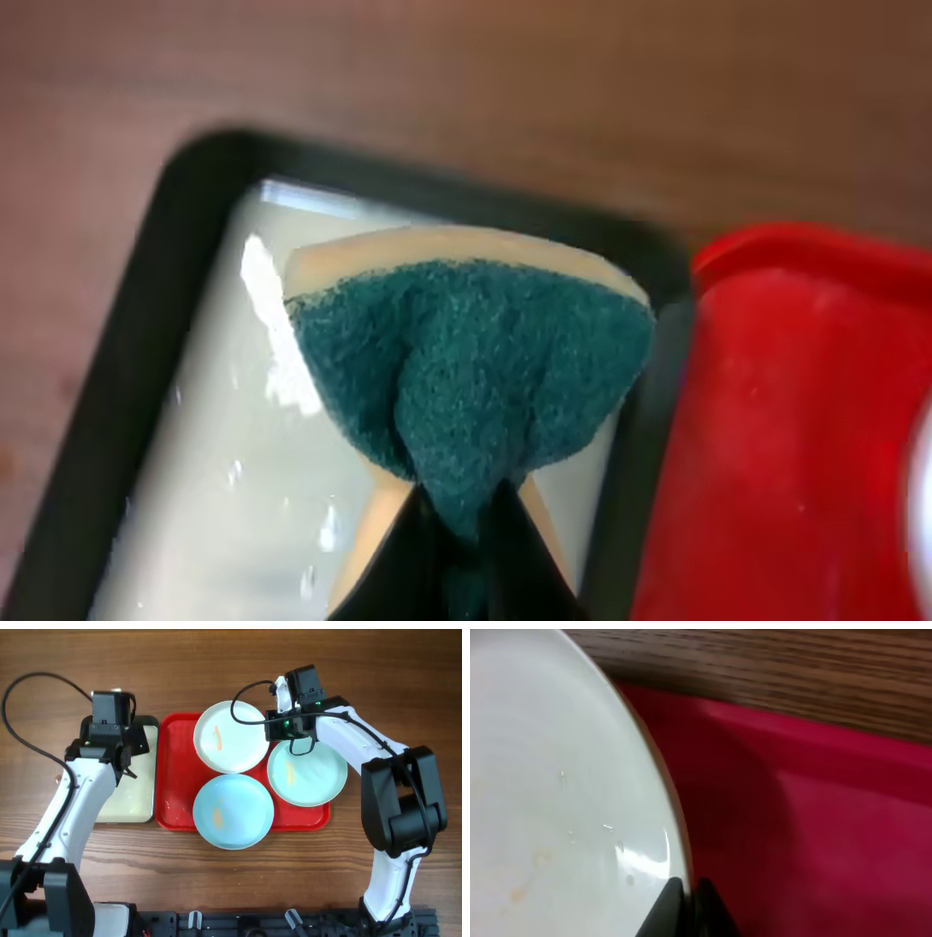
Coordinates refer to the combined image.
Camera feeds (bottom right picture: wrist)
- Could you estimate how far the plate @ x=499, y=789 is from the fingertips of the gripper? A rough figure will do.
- ~9 cm
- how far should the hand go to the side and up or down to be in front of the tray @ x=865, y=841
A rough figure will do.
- Right by 5 cm, up by 1 cm
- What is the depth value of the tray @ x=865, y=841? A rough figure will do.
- ~10 cm
